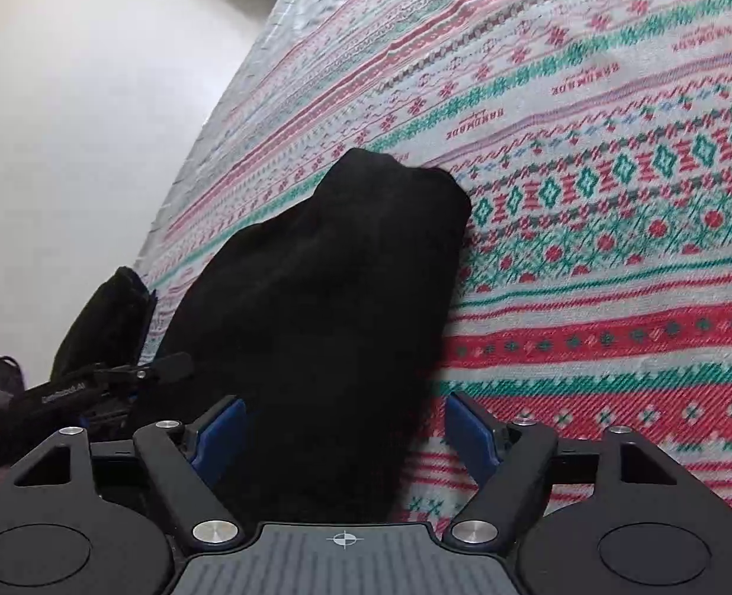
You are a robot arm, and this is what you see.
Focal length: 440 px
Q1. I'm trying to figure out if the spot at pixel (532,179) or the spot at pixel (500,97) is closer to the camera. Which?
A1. spot at pixel (532,179)

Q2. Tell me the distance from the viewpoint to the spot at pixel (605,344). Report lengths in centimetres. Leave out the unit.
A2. 12.7

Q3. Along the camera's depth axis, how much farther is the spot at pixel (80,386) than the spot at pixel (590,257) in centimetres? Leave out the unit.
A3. 9.8

